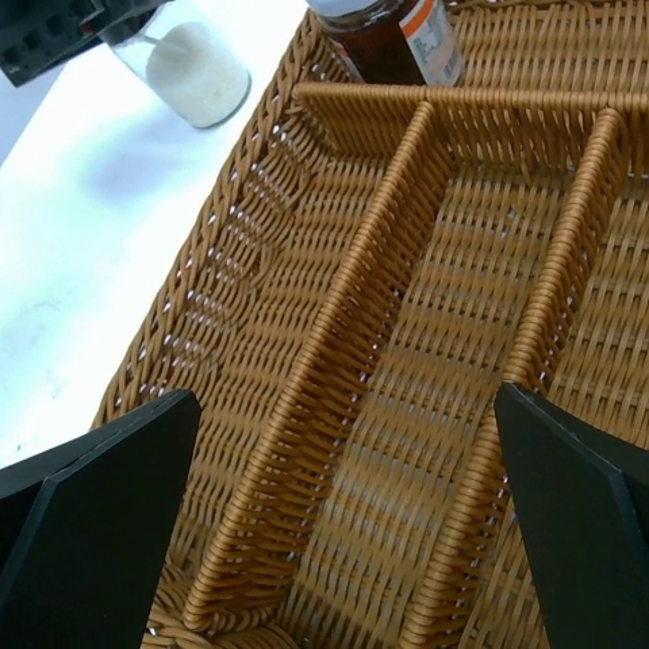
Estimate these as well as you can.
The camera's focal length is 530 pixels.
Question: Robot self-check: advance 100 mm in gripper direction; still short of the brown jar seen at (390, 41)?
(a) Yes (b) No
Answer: a

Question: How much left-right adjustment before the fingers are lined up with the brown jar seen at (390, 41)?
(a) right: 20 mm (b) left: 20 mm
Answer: a

